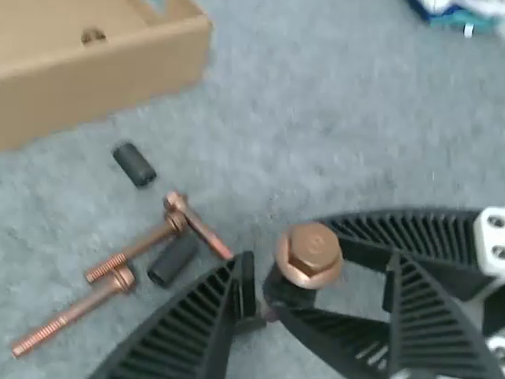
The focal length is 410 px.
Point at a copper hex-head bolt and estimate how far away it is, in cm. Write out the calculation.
Location: (308, 258)
Edge pixels: (276, 261), (341, 251)
Apparent size = √((341 − 276)² + (261 − 251)²) = 66 px
Real size ≈ 2.1 cm
Depth = focal length × real size ÷ apparent size = 410 × 2.1 ÷ 66 = 13.0 cm
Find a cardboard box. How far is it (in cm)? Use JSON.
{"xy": [84, 46], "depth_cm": 27.7}
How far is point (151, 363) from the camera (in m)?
0.086
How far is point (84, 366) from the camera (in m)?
0.241
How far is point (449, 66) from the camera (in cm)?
54.8
